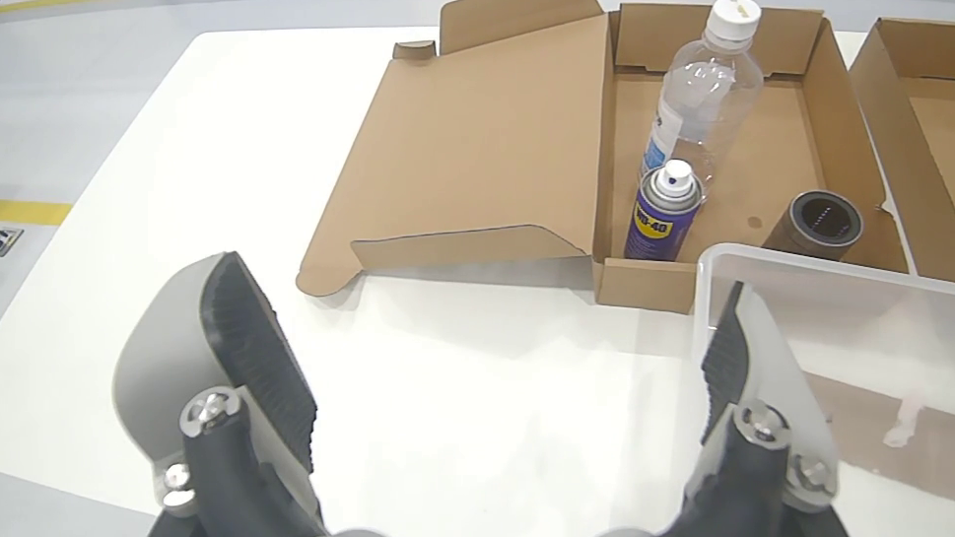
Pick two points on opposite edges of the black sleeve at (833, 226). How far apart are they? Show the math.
Physical span ~ 5.5 cm
Edge pixels: (781, 217), (862, 232)
Span in pixels = sqrt((862 - 781)**2 + (232 - 217)**2) = 82 px
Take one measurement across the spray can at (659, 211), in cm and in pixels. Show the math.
Physical span ~ 4.1 cm
Edge pixels: (635, 200), (690, 225)
Span in pixels = sqrt((690 - 635)**2 + (225 - 200)**2) = 60 px
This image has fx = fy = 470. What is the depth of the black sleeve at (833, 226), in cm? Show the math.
Depth = focal length * physical span / span in pixels = 470 * 5.5 / 82 = 31.5 cm
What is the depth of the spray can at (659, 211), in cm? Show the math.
Depth = focal length * physical span / span in pixels = 470 * 4.1 / 60 = 32.1 cm
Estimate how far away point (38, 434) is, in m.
0.385
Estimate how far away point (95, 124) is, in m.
1.946
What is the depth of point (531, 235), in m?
0.333
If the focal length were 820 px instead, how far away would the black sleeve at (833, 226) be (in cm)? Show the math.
Depth = focal length * physical span / span in pixels = 820 * 5.5 / 82 = 55.0 cm
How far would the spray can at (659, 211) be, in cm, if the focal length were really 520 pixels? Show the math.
Depth = focal length * physical span / span in pixels = 520 * 4.1 / 60 = 35.5 cm
